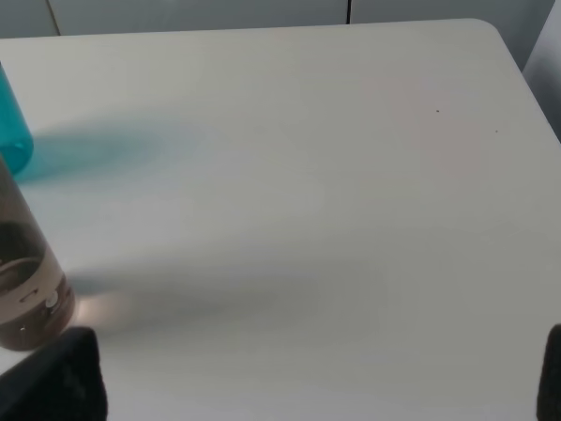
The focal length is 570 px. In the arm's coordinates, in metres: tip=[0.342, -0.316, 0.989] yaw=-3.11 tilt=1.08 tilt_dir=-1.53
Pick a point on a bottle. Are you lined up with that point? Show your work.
Bottle: at (22, 272)
Going straight down, the gripper lands: below the image
Gap right in the image ~ -0.162 m
Gap up in the image ~ 0.131 m
Image right, in the arm's axes = (cos(yaw), sin(yaw)) = (cos(-3.11), sin(-3.11)) = (-1.000, -0.032)
Image up, in the arm's axes = (-sin(yaw), cos(yaw)) = (0.032, -1.000)
Move = gap right * image right + gap up * image up = -0.162 * (-1.000, -0.032) + 0.131 * (0.032, -1.000) = (0.166, -0.126) m
Goal = tip + move = (0.342, -0.316) + (0.166, -0.126) = (0.508, -0.442) m
Length of the move = sqrt(0.166**2 + (-0.126)**2) = 0.208 m
Lined up (within 0.02 m)? 0.208 >= 0.02, so no
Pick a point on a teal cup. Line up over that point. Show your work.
Teal cup: at (10, 129)
Going straight down, the gripper lands: below the image
Gap right in the image ~ -0.239 m
Gap up in the image ~ 0.302 m
Image right, in the arm's axes = (cos(yaw), sin(yaw)) = (cos(-3.11), sin(-3.11)) = (-1.000, -0.032)
Image up, in the arm's axes = (-sin(yaw), cos(yaw)) = (0.032, -1.000)
Move = gap right * image right + gap up * image up = -0.239 * (-1.000, -0.032) + 0.302 * (0.032, -1.000) = (0.249, -0.294) m
Goal = tip + move = (0.342, -0.316) + (0.249, -0.294) = (0.591, -0.610) m
Length of the move = sqrt(0.249**2 + (-0.294)**2) = 0.385 m
Already lined up (within 0.02 m)? 0.385 >= 0.02, so no
